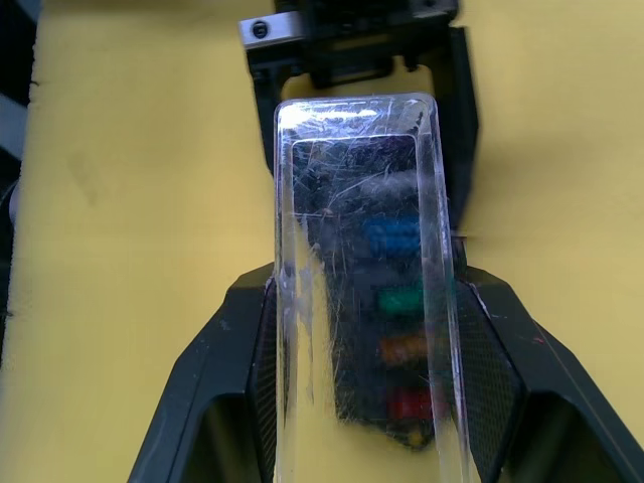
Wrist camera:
Question: closer to camera: the surface at (24, 143) or the surface at (337, 207)?
Answer: the surface at (337, 207)

Question: closer to camera: the surface at (472, 412) or the surface at (370, 176)?
Answer: the surface at (472, 412)

Question: closer to camera: the surface at (418, 62) or the surface at (450, 248)?
Answer: the surface at (450, 248)

Question: Guess how far the surface at (499, 326) is from the lens. In cm, please. A rough figure will do. Spell it out.
Answer: seven centimetres

